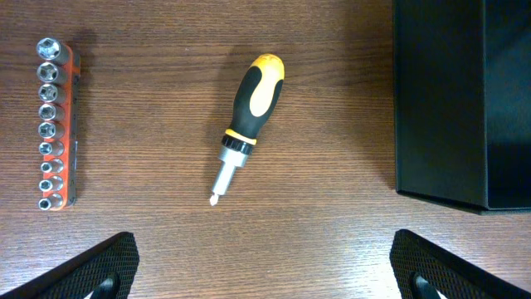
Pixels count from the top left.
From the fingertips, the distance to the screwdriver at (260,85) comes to 122 millimeters.
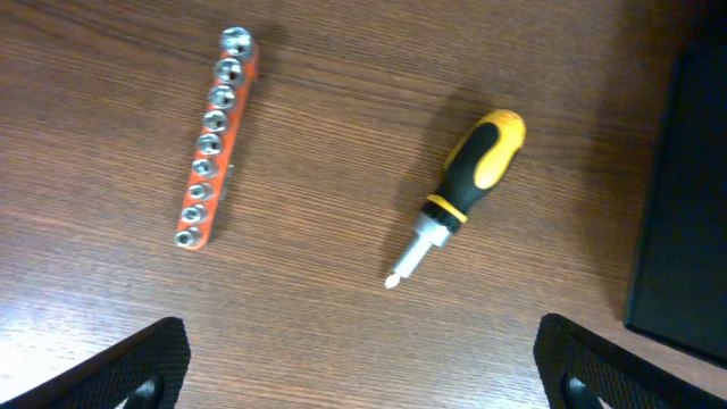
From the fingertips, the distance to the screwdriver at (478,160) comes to 130 millimeters.
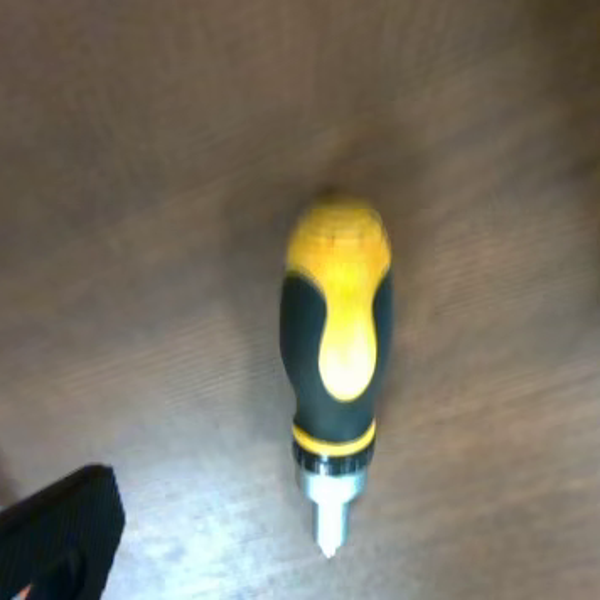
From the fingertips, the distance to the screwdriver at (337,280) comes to 53 millimeters.
